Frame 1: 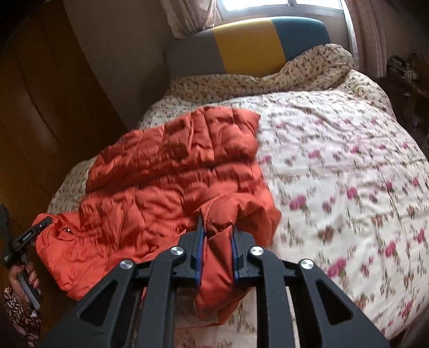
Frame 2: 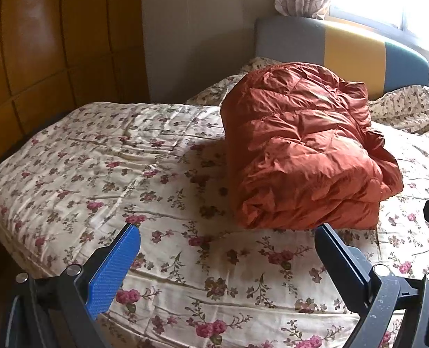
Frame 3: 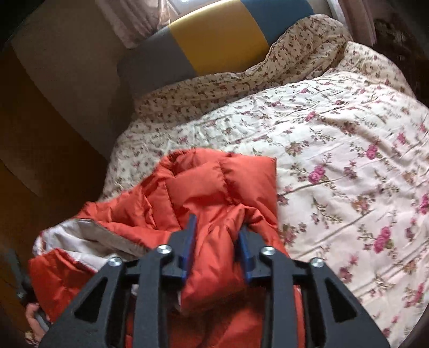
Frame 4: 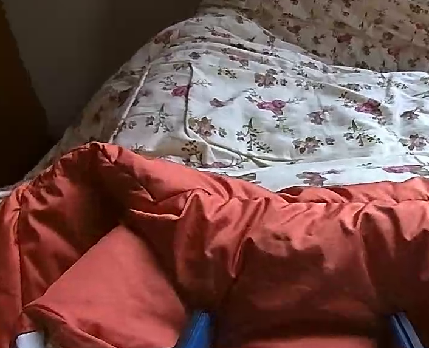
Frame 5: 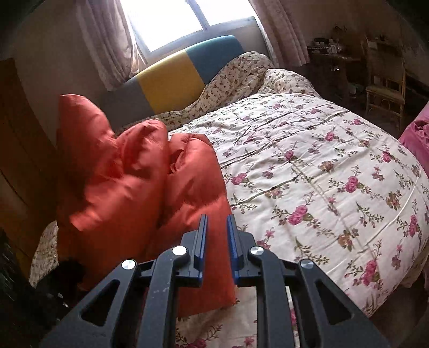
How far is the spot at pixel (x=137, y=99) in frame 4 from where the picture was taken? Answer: 40.0 centimetres
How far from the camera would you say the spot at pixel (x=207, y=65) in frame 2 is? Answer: 144.0 centimetres
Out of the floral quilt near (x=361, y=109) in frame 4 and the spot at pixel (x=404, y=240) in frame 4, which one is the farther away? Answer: the floral quilt near (x=361, y=109) in frame 4
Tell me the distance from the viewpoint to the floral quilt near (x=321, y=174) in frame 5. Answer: 22.2 centimetres
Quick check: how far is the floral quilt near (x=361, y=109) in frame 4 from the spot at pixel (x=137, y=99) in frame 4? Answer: 23.7 centimetres
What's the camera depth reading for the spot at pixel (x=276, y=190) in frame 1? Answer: 26.5 centimetres
